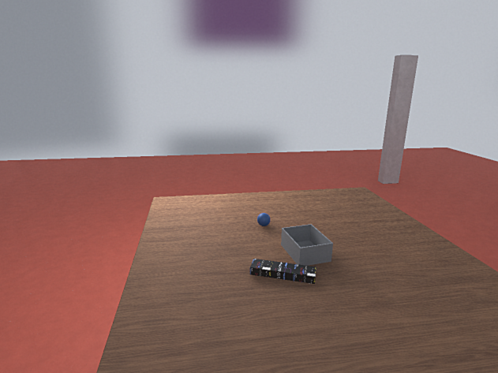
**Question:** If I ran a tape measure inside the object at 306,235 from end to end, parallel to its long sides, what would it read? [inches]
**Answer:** 4.5

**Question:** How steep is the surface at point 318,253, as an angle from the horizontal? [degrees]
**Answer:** 90

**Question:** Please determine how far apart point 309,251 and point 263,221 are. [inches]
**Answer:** 9.3

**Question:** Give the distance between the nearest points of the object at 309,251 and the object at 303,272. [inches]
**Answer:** 0.9

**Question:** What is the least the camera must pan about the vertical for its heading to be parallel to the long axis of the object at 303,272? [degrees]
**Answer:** 77

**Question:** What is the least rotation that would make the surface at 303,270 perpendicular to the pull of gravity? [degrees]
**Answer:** 2

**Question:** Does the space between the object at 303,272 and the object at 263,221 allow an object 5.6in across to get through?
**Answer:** Yes

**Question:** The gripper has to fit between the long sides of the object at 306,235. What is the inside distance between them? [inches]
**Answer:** 3.4

